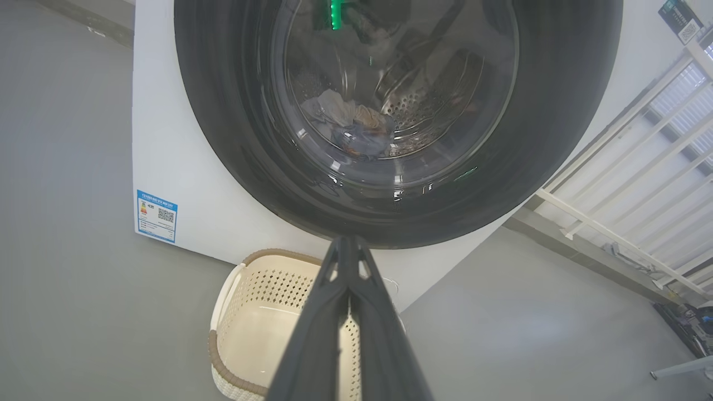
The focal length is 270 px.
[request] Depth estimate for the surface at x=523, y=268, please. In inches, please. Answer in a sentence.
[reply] The camera is 44.2 in from the surface at x=523, y=268.
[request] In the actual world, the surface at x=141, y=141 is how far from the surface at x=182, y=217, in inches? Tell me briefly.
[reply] Around 5.8 in.
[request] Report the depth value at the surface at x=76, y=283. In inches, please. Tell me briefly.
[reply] Close to 16.5 in.
